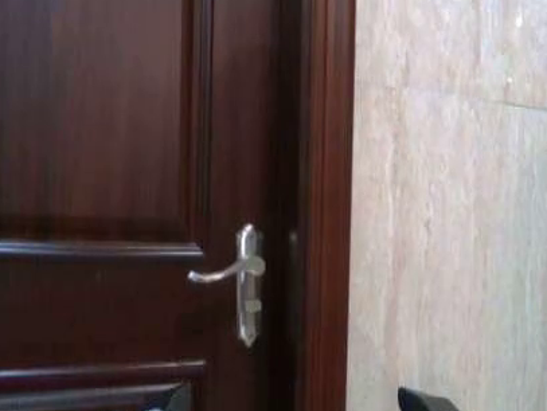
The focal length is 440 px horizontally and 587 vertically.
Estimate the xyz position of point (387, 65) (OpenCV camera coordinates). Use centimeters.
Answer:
(18.1, -16.4, 70.2)

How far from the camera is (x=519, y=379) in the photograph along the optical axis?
29.90 inches

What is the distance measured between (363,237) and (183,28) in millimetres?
375

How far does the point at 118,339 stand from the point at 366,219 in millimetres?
408

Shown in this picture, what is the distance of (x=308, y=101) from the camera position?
2.148ft

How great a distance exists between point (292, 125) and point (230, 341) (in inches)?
11.07

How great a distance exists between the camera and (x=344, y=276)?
2.105 feet

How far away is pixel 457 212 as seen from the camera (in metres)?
0.731

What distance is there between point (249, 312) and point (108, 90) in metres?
0.337

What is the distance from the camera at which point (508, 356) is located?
754 millimetres

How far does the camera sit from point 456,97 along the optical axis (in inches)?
29.01

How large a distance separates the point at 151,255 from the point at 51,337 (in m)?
0.170

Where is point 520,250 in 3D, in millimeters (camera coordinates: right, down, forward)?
(438, 60, 767)

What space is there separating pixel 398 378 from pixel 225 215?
13.53 inches

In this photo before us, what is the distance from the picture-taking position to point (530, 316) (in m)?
0.770

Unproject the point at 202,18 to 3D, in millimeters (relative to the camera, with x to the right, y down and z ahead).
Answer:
(-112, -223, 720)

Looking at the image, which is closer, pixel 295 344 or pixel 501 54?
pixel 295 344

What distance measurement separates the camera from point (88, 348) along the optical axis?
2.145 feet

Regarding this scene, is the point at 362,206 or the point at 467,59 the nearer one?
the point at 362,206

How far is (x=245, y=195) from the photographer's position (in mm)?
731

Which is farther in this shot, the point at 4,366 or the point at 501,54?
the point at 501,54
